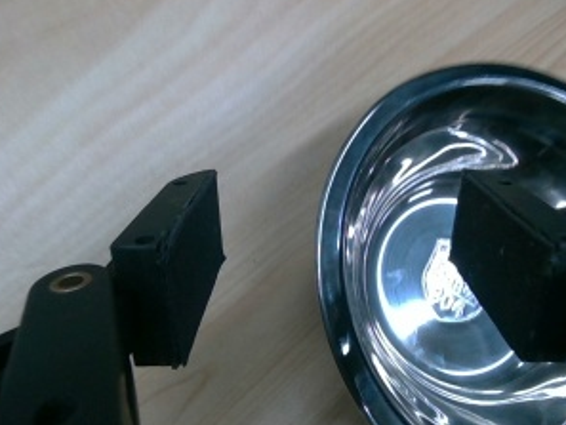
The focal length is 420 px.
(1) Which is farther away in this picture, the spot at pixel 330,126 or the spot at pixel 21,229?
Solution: the spot at pixel 330,126
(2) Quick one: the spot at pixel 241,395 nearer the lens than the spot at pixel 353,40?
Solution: yes
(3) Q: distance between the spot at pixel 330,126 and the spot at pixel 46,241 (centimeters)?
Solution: about 11.2 cm
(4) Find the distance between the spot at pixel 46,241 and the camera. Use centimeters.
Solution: about 14.5 cm
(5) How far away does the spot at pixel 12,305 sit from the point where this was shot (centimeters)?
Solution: about 13.9 cm
